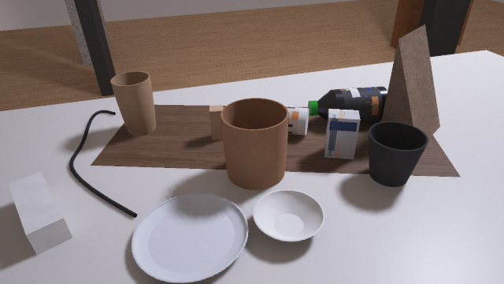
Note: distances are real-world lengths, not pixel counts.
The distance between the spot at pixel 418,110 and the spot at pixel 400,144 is 9.7 centimetres.
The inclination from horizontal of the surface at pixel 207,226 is 0°.
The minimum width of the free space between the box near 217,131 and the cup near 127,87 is 11.4 centimetres.
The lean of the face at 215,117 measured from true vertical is 0°.
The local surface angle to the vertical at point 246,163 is 1°.
